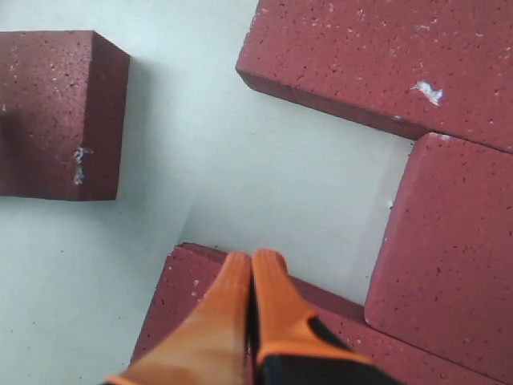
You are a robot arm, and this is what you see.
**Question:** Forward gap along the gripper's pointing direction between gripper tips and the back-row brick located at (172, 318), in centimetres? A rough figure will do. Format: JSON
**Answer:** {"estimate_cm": 11}

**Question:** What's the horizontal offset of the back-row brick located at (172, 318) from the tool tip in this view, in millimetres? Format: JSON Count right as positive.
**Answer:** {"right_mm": -51}

